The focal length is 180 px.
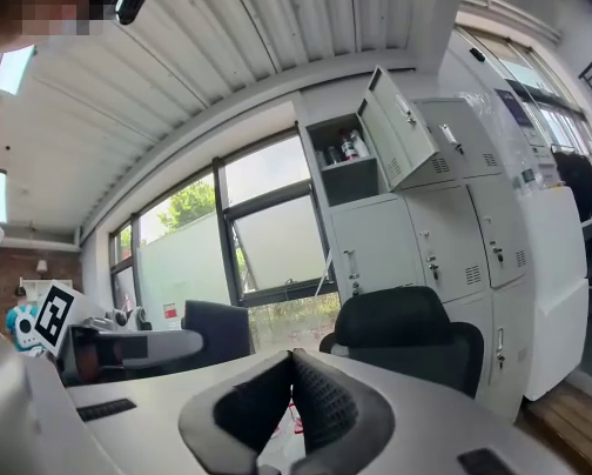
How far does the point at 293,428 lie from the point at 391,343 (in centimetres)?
72.4

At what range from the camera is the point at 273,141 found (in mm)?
1758

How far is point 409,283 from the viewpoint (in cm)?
57.9

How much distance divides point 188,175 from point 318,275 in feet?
6.35

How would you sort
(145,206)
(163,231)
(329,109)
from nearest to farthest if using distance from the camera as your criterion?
(329,109) < (163,231) < (145,206)

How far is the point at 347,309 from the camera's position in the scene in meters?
0.55

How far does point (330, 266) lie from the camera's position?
4.435 feet

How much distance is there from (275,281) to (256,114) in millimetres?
1533

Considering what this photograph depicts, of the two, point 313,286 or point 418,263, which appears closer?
point 418,263

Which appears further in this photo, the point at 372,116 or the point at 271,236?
the point at 271,236

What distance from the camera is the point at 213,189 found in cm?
184.6

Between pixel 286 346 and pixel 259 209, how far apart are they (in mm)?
1293

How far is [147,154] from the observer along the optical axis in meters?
1.72

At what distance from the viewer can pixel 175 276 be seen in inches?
71.33

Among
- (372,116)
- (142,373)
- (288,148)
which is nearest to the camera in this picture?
(142,373)

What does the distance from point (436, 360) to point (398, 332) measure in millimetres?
147

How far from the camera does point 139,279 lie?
2022mm

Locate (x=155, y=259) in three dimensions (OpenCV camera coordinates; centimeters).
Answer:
(-184.8, 23.7, 196.7)

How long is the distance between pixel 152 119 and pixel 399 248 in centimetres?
239.0

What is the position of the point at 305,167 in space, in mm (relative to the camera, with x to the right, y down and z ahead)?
(94, -651, 1633)

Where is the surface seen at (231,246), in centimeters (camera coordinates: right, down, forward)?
(-61.2, 7.7, 164.6)

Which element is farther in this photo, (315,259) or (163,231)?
(163,231)

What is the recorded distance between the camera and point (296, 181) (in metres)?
1.61
